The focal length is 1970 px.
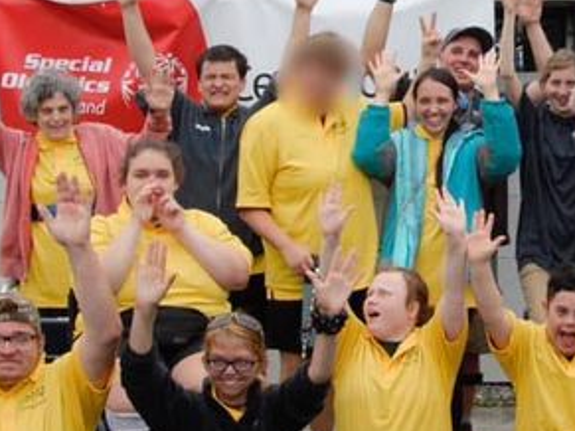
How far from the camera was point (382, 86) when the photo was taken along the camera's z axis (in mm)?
7791

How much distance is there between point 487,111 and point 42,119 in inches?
71.1

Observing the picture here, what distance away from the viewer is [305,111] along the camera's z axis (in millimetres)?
8094

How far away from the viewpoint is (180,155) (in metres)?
7.84

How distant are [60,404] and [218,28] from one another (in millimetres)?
3965

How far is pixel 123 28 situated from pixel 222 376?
156 inches

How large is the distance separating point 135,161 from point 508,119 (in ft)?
4.85

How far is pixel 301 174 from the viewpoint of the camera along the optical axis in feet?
25.9

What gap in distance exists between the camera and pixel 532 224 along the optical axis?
26.2ft

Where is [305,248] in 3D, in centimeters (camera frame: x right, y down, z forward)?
(7, 13, 786)

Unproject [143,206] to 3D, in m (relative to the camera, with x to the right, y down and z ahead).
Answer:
(-0.46, -0.03, 6.47)

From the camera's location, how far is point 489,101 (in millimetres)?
7646

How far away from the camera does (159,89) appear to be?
8367 millimetres

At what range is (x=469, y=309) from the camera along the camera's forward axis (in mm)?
7950

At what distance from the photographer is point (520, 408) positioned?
7040 millimetres

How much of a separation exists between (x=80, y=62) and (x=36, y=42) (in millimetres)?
251

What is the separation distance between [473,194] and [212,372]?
2134 millimetres

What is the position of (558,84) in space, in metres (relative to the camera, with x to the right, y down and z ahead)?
(1.10, -0.54, 7.96)
